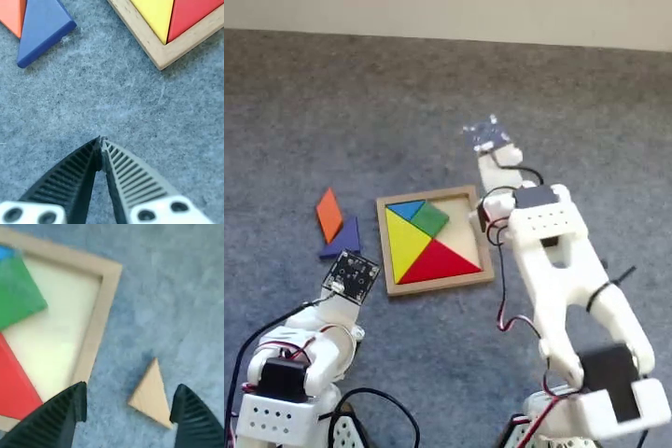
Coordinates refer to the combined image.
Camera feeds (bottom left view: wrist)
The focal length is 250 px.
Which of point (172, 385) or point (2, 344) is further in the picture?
point (172, 385)

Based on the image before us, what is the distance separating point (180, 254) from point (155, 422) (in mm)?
112

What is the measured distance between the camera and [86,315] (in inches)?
6.14

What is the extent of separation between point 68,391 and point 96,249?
0.305 ft

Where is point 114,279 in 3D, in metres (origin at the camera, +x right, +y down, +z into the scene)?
(0.001, -0.034, 0.153)

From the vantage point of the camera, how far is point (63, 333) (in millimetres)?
155

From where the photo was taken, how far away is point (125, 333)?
161mm

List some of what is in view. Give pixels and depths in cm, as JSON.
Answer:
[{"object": "pale wood triangle", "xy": [152, 395], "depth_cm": 15.5}]

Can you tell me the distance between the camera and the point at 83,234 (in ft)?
0.517

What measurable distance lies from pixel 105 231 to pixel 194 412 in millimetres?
119

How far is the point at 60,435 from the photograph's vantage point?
0.089m

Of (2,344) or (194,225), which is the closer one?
(2,344)

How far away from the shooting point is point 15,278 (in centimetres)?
14.4

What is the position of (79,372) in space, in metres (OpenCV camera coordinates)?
(-0.021, 0.023, 0.152)

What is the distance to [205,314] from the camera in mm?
166

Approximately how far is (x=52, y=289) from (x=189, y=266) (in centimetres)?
9.0

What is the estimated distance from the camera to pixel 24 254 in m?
0.147

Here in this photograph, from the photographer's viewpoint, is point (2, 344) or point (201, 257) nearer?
point (2, 344)
